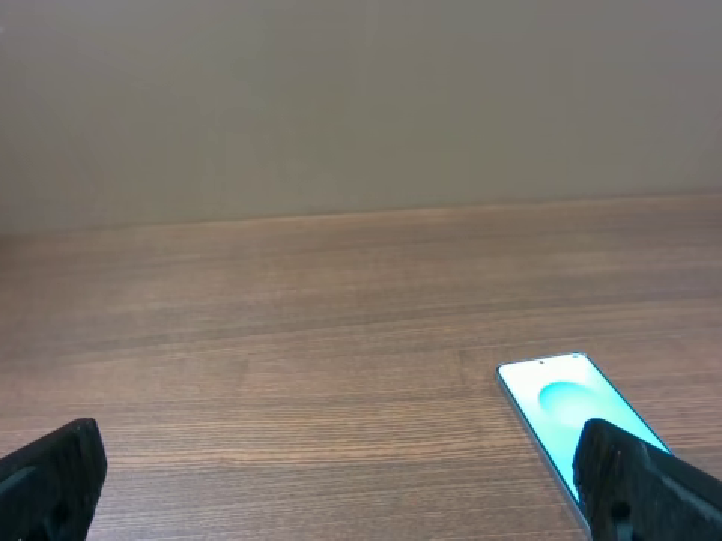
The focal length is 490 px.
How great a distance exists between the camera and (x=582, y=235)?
1.771 ft

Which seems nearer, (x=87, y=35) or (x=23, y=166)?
(x=87, y=35)

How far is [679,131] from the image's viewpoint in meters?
0.59

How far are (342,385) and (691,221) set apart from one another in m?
0.46

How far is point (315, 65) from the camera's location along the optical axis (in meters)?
0.54

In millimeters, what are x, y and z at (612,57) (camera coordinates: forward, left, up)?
(547, -279, 236)

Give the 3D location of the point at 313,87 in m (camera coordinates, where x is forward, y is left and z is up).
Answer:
(0.547, 0.054, 0.205)

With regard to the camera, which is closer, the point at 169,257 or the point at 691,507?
the point at 691,507

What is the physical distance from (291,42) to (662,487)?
0.54 metres

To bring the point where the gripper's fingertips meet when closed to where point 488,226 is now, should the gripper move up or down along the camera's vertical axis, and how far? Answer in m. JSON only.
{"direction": "up", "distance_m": 0.085}

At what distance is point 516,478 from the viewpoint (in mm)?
281

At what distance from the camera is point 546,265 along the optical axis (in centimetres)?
48.9

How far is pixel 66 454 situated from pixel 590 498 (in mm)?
94

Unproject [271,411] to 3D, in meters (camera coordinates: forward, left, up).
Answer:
(0.335, 0.062, -0.097)

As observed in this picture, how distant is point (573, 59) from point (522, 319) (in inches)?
12.63

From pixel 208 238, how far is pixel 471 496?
0.43 m

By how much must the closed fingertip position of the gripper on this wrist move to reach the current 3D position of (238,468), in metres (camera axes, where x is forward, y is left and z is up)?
(0.200, 0.071, -0.087)

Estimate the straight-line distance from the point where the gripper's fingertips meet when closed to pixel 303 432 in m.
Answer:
0.24

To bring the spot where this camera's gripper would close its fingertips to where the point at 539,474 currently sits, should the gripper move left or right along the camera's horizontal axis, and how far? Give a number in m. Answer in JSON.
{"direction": "right", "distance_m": 0.107}

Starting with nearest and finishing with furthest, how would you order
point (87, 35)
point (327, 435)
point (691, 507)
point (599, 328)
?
1. point (691, 507)
2. point (327, 435)
3. point (599, 328)
4. point (87, 35)

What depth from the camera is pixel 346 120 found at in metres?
0.57

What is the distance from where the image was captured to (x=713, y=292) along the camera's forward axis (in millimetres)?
434

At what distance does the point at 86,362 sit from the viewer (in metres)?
0.39

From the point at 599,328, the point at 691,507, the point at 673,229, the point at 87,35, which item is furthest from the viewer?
the point at 673,229

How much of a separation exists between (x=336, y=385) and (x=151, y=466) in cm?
13.2

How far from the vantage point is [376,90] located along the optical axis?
552 mm
